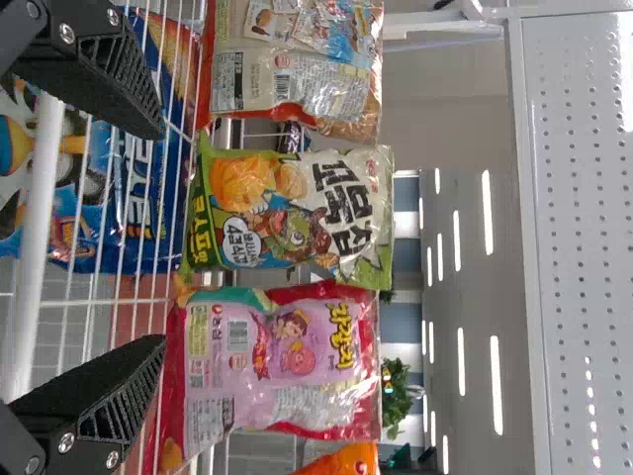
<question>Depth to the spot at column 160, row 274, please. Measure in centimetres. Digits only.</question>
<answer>42.6</answer>
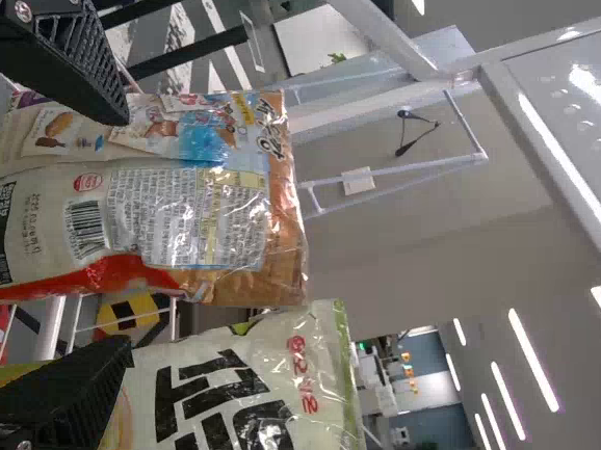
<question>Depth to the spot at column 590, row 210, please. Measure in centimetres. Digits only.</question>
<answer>21.9</answer>
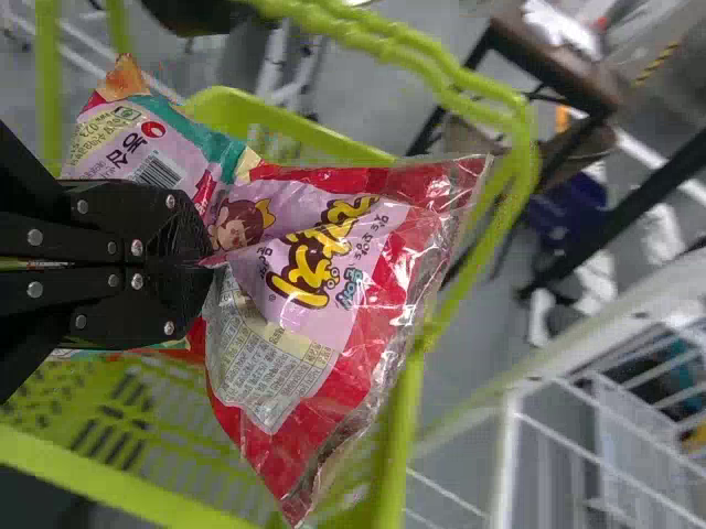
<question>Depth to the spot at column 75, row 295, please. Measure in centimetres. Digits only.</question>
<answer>11.2</answer>
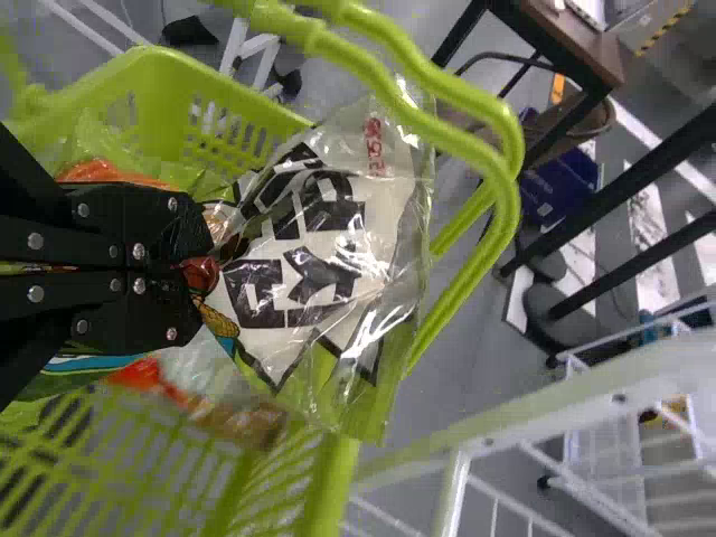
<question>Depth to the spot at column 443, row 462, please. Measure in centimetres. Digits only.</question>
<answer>24.1</answer>
